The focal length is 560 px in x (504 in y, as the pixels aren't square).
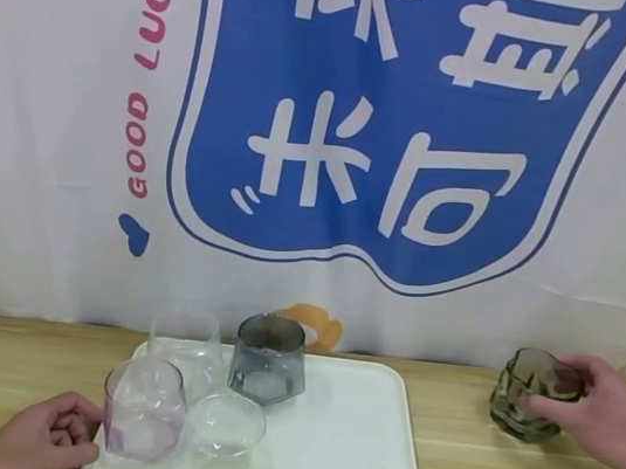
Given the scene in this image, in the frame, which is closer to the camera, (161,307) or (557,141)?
(557,141)

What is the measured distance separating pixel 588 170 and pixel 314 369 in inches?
13.77

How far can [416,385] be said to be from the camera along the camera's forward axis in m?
0.63

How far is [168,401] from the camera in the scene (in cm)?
54.7

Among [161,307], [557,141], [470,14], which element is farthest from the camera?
[161,307]

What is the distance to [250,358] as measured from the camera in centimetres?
55.6

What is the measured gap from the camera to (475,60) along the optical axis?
1.467ft

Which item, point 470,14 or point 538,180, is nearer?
point 470,14

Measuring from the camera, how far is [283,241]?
23.07 inches

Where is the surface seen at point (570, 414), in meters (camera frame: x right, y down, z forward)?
(0.230, 0.181, 0.521)

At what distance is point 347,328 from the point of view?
668 millimetres

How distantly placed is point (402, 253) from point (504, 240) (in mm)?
105

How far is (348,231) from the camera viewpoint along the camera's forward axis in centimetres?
59.9

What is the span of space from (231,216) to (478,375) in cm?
35.8

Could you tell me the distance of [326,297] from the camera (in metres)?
0.64

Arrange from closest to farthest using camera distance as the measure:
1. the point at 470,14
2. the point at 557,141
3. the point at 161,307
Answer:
the point at 470,14
the point at 557,141
the point at 161,307

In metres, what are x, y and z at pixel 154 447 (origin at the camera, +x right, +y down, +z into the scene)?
(-0.147, 0.221, 0.501)

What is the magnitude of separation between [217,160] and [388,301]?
0.27 metres

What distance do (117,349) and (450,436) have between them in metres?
0.39

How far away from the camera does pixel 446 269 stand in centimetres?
61.2

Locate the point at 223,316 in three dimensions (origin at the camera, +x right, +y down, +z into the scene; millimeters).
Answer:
(-104, 107, 641)

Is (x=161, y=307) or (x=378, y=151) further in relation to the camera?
(x=161, y=307)

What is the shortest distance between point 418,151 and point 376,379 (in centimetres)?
29.0
